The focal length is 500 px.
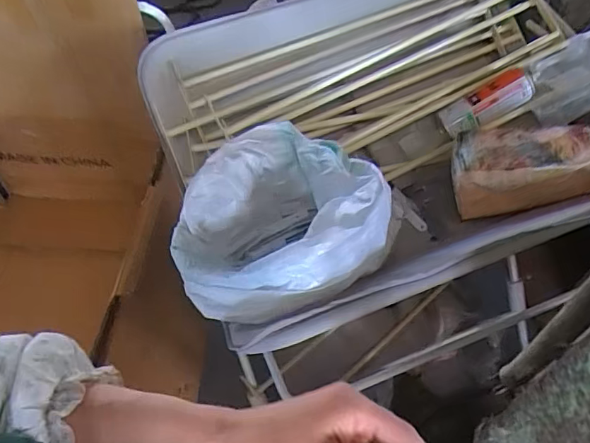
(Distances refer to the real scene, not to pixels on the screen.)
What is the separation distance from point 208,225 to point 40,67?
29.10 inches

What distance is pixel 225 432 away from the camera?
0.298m

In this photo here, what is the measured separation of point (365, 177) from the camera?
0.653 meters

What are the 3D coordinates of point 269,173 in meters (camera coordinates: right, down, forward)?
(-0.037, -0.070, 0.714)

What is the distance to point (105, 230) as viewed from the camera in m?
1.542

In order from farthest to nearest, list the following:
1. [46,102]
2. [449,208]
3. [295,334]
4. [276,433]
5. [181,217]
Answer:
[46,102] → [449,208] → [181,217] → [295,334] → [276,433]

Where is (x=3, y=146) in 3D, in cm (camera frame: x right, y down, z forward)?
(-87.4, -22.3, 146.4)

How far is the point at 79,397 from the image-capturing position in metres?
0.333

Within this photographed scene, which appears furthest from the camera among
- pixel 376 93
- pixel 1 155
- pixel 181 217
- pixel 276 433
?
pixel 1 155

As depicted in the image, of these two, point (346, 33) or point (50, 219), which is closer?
point (346, 33)

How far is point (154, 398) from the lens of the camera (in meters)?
0.324

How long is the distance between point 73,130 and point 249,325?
1.010 m

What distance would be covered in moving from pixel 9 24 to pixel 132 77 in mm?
275

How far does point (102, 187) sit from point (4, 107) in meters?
0.365

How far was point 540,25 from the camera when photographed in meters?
1.045

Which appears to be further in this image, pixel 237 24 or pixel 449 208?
pixel 237 24

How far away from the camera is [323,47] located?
37.43 inches

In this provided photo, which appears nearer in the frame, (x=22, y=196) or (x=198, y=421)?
(x=198, y=421)

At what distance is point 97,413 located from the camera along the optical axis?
32.3cm

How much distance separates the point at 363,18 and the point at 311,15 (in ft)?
0.360

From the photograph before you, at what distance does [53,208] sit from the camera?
1590 millimetres

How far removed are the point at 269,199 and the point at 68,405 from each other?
1.809 ft

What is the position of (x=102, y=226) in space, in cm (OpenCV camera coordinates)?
(-60.6, 1.4, 155.2)
